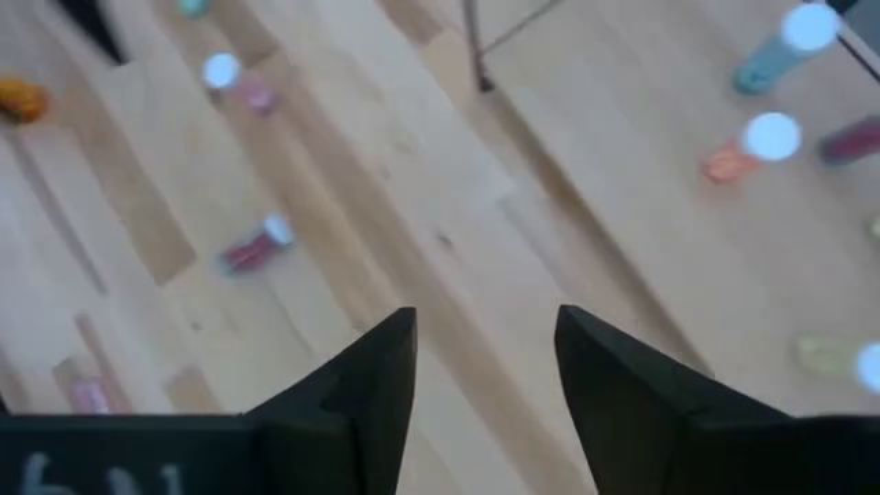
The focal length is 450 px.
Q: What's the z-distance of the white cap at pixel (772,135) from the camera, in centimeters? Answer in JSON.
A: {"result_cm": 23.7}
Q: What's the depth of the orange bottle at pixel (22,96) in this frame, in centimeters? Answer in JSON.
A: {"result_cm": 41.6}
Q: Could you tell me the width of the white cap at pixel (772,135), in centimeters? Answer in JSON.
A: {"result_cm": 2.7}
